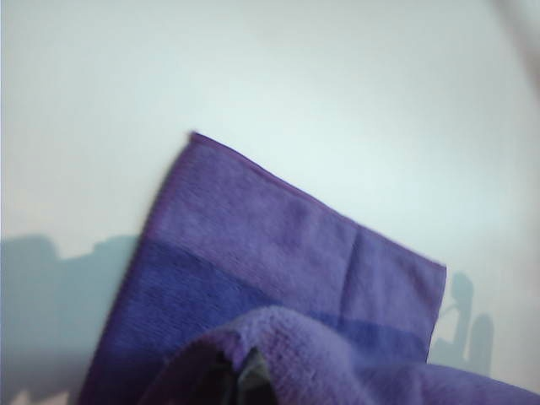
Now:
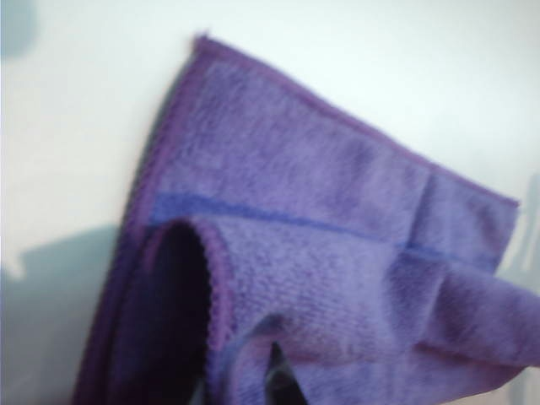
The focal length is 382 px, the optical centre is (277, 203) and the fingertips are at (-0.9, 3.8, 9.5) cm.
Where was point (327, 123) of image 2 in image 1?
[273, 187]
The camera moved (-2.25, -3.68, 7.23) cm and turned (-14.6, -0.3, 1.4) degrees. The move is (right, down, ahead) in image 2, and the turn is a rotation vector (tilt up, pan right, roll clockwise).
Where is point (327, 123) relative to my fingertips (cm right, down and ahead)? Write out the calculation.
Same point in image 1: (273, 187)
Lens distortion: small
Without the rotation = (273, 187) rotated by (14.6, 0.3, -1.4) degrees = (273, 86)
Parallax in x = 273 − 327 = -54 px
Pixels from centre = 273 − 277 = -4 px
Depth = (focal length × move right − pixels from centre × move ahead) / parallax = (382 × (-2.25) − (-4) × 7.23) / (-54) = (-859.5 − (-28.92)) / (-54) = -830.58 / (-54) = 15.4 cm
Right of the camera = (x − centre x) × depth / focal length = (327 − 277) × 15.4 / 382 = 2.0 cm
Down from the camera = (y − centre y) × depth / focal length = (123 − 203) × 15.4 / 382 = -3.2 cm
From the fingertips = (right, down, depth) − fingertips = (2.0, -3.2, 15.4) − (-0.9, 3.8, 9.5) = (2.9, -7.0, 5.9) cm
Between the fingers? no
